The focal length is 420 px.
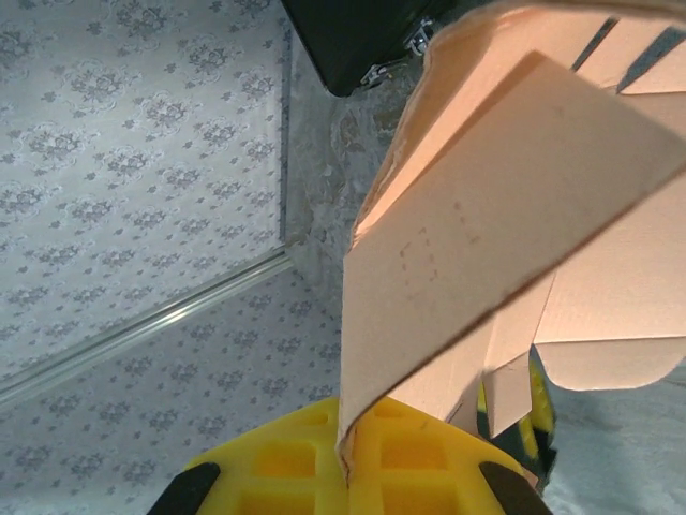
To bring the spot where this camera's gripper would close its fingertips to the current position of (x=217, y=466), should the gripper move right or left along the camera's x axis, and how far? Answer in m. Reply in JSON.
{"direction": "left", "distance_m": 0.021}

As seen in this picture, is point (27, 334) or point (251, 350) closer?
point (27, 334)

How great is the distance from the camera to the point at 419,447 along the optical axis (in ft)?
0.23

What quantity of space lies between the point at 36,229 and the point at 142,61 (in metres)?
0.26

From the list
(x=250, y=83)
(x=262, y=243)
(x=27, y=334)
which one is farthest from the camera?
(x=262, y=243)

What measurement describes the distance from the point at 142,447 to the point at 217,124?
1.814ft

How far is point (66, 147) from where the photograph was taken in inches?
19.07

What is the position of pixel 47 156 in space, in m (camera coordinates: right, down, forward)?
(-0.343, -0.118, 0.478)

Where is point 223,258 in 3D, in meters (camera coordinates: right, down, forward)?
(-0.242, 0.000, 0.837)

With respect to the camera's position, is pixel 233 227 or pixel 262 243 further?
pixel 262 243

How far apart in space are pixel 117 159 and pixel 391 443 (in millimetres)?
572

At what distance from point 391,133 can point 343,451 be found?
0.41m

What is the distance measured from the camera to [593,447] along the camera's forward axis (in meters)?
0.39

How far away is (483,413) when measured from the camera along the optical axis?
26.5 centimetres

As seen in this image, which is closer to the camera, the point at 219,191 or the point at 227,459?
the point at 227,459

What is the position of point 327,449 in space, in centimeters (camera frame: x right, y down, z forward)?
(-0.3, 3.2, 6.9)

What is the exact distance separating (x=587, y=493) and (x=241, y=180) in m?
0.63

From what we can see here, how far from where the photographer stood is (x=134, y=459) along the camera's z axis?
69.9cm

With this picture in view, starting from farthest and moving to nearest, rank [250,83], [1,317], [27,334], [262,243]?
[262,243] > [27,334] > [1,317] > [250,83]

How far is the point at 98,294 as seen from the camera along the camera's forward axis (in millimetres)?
697

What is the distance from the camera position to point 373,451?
0.222 ft

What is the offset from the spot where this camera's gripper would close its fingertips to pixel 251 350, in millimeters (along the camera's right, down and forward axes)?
(-186, 147, 736)

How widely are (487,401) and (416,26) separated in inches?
10.39

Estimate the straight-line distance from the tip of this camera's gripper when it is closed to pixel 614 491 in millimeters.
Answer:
441

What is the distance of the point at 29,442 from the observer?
694 mm

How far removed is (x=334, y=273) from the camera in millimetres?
727

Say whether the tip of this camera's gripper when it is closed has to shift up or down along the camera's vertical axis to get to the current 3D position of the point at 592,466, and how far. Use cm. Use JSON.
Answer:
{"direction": "down", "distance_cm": 16.9}
